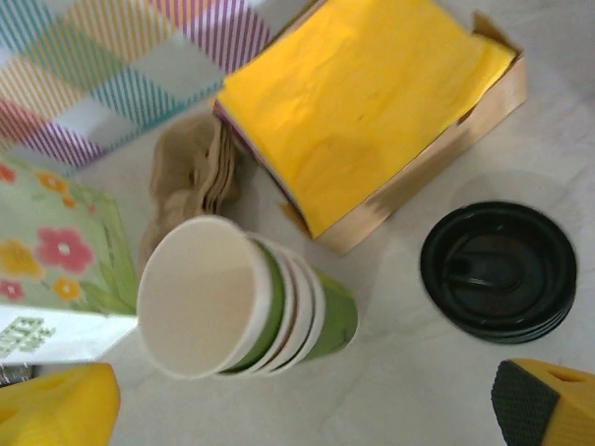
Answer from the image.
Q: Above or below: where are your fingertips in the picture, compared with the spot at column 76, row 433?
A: Above
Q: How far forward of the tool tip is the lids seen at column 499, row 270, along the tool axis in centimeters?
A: 15.5 cm
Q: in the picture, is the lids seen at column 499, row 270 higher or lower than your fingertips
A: Higher
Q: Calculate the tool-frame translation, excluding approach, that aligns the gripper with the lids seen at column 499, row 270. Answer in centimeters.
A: Right: 13.1 cm, down: 6.2 cm
